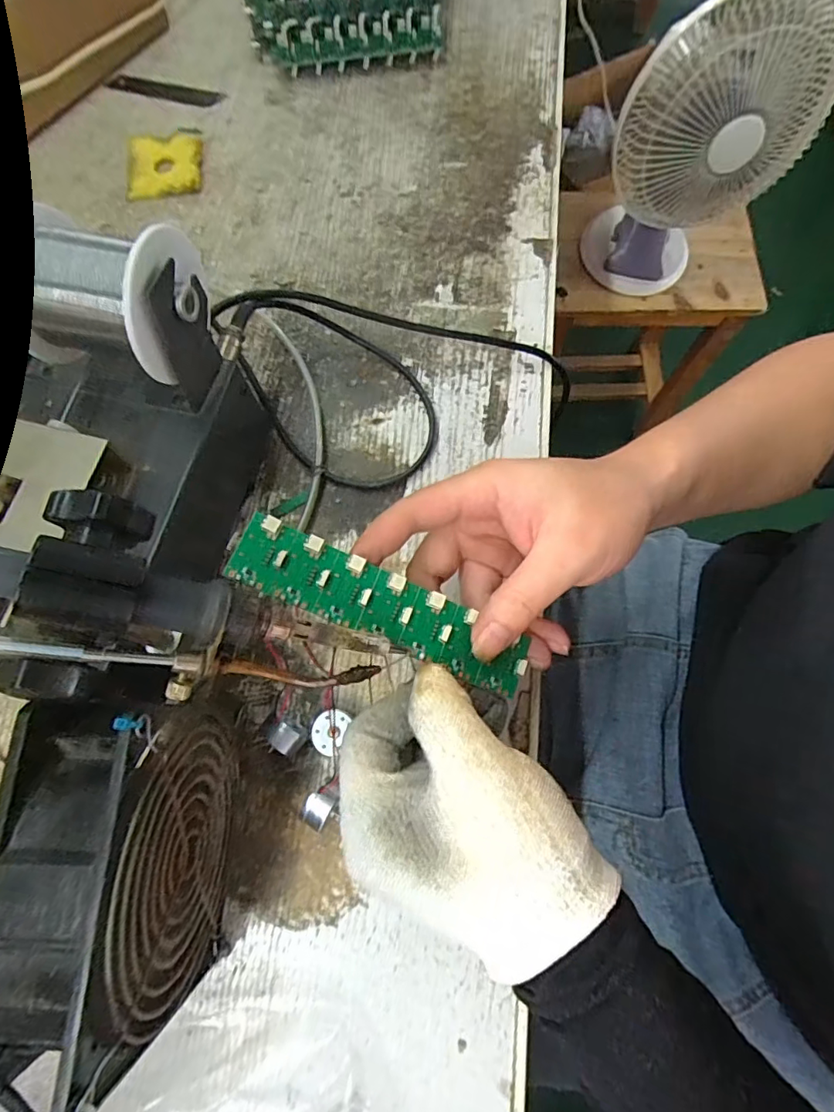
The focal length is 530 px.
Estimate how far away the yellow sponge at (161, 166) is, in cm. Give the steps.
Endpoints: (127, 166), (203, 166)
True size ≈ 5.9 cm
Size in pixels = 203 − 127 = 76 px
Depth = focal length × true size ÷ size in pixels = 530 × 5.9 ÷ 76 = 41.1 cm
